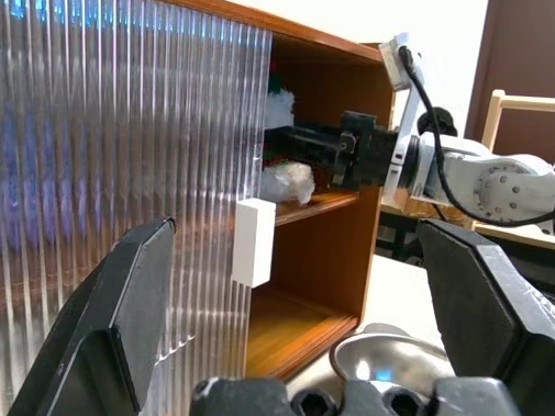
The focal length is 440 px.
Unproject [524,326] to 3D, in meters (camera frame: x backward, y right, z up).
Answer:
(-0.068, 0.039, -0.019)

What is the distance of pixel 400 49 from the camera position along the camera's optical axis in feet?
1.11

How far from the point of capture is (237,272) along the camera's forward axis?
27.4 cm

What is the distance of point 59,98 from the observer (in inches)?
6.96

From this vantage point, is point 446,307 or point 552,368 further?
point 446,307

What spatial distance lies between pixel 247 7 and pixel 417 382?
12.51 inches

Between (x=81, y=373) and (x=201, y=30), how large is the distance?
20.4 cm

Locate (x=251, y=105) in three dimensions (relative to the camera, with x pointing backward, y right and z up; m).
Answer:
(-0.273, -0.017, 0.064)

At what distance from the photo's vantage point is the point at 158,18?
8.09 inches

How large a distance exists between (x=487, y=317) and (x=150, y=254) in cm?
6.5

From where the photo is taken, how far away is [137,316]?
0.08 metres

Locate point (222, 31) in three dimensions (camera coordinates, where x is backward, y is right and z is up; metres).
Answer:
(-0.242, -0.031, 0.099)

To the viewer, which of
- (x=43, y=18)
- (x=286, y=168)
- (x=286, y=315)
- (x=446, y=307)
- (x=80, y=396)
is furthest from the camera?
(x=286, y=315)

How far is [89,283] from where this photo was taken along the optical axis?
7.8 centimetres

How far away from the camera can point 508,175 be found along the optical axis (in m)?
0.33

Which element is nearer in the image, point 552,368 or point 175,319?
point 552,368

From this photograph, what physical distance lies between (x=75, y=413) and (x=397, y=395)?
0.05m

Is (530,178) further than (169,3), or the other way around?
(530,178)

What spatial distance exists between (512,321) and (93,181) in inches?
7.05

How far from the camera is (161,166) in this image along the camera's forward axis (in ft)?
0.74

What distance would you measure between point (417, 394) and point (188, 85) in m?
0.20

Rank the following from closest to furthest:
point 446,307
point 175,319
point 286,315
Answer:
point 446,307, point 175,319, point 286,315

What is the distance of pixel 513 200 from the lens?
0.32 meters
